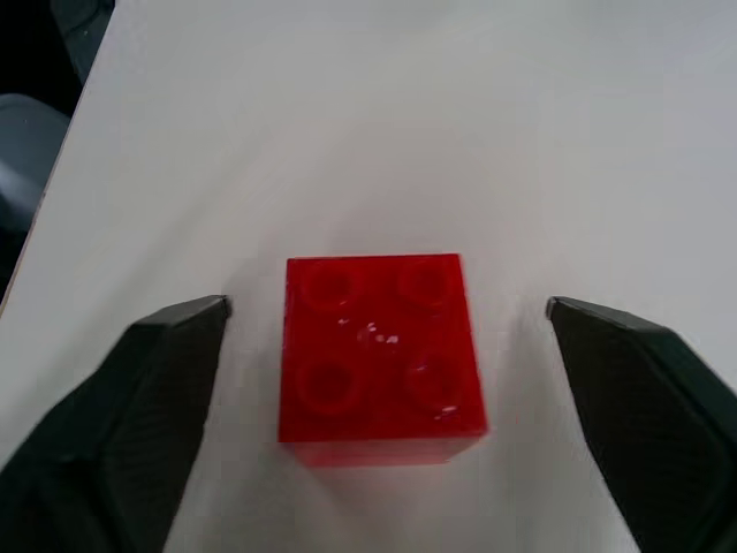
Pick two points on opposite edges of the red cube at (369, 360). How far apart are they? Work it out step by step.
Physical span ≈ 3.3 cm
Opposite edges: (281, 363), (476, 358)
Span in the image = √((476 − 281)² + (363 − 358)²) = 195 px
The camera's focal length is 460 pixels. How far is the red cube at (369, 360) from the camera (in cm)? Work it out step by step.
Depth = focal length × physical span / span in the image = 460 × 3.3 / 195 = 7.8 cm
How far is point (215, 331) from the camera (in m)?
0.09
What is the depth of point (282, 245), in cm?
12.6
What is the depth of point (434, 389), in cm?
7.4
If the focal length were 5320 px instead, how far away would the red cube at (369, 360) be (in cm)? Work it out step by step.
Depth = focal length × physical span / span in the image = 5320 × 3.3 / 195 = 90.0 cm
